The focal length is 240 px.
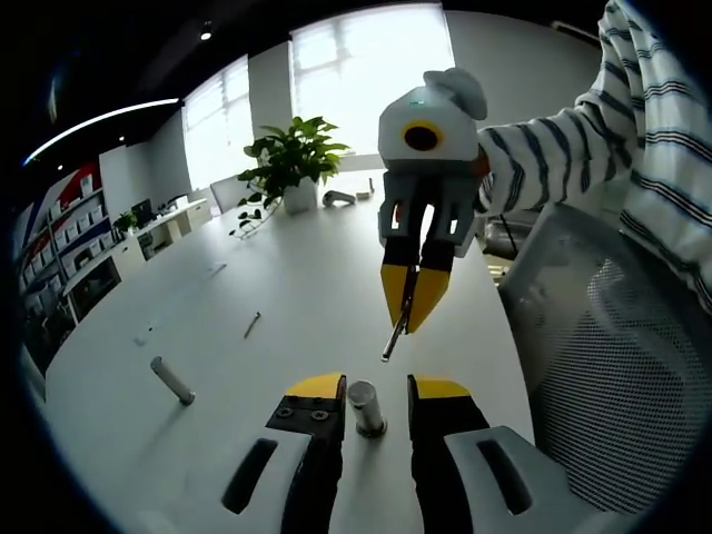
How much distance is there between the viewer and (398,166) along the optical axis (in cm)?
17.4

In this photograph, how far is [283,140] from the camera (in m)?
0.701

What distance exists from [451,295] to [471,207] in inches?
7.36

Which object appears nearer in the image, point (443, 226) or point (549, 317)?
point (443, 226)

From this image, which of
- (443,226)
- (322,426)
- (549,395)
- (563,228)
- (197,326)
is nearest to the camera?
(322,426)

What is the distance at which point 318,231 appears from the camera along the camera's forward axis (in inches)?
23.78

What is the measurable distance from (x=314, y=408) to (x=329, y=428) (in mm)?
13

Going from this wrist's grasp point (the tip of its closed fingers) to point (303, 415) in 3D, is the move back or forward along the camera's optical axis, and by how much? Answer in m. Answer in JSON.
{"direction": "back", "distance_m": 0.045}

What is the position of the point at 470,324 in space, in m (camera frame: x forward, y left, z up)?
(0.272, -0.119, -0.064)

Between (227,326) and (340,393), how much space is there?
293 mm

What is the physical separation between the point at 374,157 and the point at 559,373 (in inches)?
95.61

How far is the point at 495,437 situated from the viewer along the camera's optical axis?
0.173ft

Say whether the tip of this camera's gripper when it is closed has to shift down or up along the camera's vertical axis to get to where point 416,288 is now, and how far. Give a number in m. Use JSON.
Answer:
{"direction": "up", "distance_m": 0.048}

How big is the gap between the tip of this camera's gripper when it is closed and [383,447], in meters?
0.094

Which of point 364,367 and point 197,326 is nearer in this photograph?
point 364,367

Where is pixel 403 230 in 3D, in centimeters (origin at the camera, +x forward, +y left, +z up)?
(17.3, -2.2, 3.1)

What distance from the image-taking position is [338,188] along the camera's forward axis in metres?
1.145

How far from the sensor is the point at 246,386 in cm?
21.1

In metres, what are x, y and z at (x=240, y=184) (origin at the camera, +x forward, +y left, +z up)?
(1.448, 0.975, 0.647)

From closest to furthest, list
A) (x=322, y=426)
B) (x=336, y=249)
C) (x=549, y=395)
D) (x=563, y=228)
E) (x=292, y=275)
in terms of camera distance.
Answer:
(x=322, y=426) → (x=549, y=395) → (x=563, y=228) → (x=292, y=275) → (x=336, y=249)

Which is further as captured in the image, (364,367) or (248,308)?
(248,308)

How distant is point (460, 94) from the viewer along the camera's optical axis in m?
0.124

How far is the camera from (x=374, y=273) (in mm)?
398

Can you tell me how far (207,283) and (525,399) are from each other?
574mm

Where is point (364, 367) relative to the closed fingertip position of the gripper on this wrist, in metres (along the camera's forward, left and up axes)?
(0.117, 0.014, -0.040)

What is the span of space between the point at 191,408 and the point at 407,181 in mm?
325

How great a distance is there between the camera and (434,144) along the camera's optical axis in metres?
0.140
